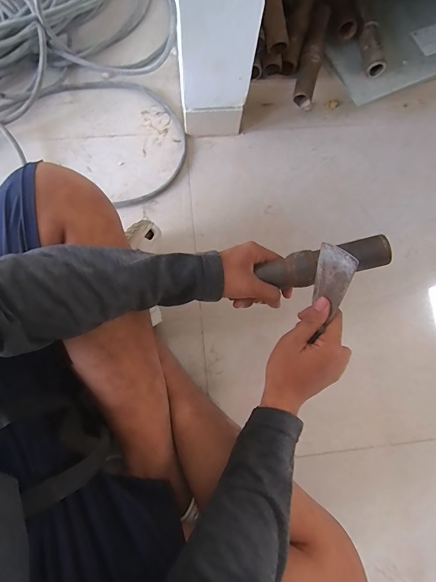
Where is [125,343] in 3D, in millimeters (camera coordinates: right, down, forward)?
(-113, 64, 406)

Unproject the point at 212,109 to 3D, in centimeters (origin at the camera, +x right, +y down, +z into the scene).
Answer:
(-1.0, -31.5, 57.4)

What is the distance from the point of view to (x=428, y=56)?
0.602 m

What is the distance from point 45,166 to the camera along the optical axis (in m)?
0.382

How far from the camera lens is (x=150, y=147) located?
63.3cm

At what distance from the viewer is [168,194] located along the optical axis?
0.613 meters

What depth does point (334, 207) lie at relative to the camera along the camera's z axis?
0.625m

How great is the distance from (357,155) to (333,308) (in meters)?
0.429

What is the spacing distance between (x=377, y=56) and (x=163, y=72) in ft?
1.277

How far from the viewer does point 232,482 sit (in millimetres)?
336

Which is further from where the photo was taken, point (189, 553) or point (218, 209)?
point (218, 209)

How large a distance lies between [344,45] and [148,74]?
361 millimetres

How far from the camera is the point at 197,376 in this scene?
0.553m

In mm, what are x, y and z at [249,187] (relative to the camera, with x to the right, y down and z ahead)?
(59, -195, 624)

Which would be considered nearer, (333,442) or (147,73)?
(333,442)

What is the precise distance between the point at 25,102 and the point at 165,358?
20.99 inches

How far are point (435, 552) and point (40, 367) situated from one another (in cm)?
65.3

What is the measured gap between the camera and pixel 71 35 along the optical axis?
26.20 inches

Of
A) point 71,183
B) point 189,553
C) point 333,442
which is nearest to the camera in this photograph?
point 189,553

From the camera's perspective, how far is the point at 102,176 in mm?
622

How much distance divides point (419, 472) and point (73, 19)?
100.6 cm

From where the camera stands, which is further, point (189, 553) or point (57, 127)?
point (57, 127)

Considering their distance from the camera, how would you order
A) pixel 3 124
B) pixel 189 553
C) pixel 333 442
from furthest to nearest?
pixel 3 124 → pixel 333 442 → pixel 189 553
